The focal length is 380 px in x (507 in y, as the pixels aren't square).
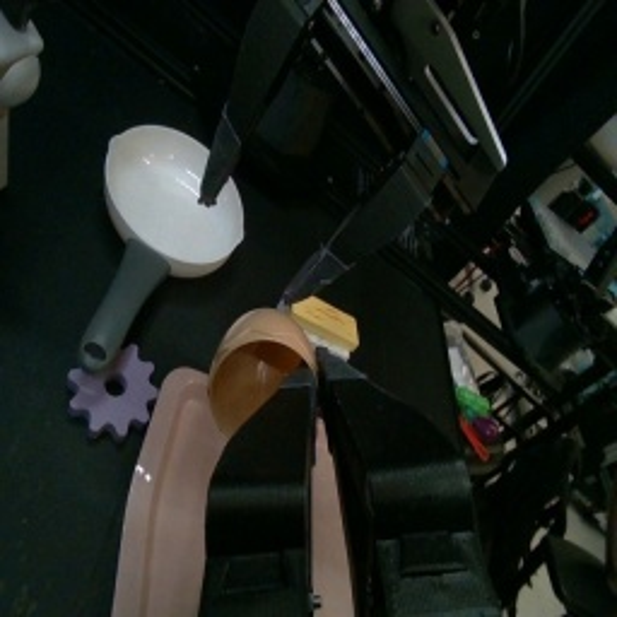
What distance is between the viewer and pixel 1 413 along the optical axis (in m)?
0.24

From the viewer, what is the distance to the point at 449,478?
0.07 meters

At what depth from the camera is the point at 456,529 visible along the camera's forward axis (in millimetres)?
71

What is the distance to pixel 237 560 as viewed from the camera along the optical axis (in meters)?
0.07

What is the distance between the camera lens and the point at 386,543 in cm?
7.1

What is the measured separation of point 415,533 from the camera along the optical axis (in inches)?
2.79

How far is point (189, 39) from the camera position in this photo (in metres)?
0.51
